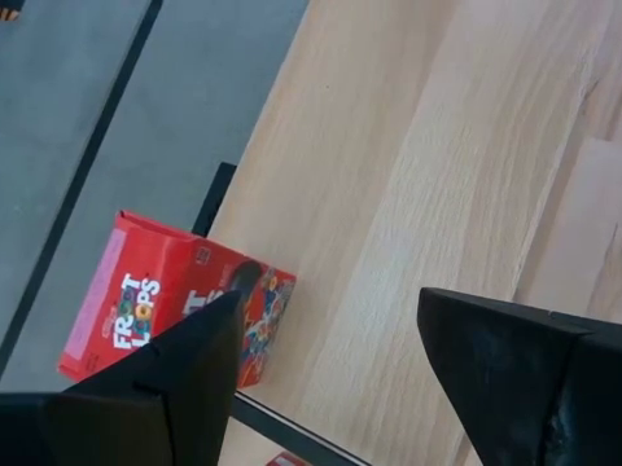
Input: Has the red cardboard cereal box located at (176,304) got more than 28 cm of space between it and the camera?
[1] No [2] Yes
Output: 1
Input: Which one is closer to the lens, the spot at pixel (294,410) or the spot at pixel (213,158), in this image?
[1] the spot at pixel (213,158) [2] the spot at pixel (294,410)
Output: 2
Input: Tell me how far into the scene the spot at pixel (332,307) sits, measured from the camera.
[1] 17.5 cm [2] 26.4 cm
Output: 2
Input: If you measured from the camera, would the spot at pixel (16,40) or the spot at pixel (463,306) be closer?
[1] the spot at pixel (463,306) [2] the spot at pixel (16,40)
Output: 1
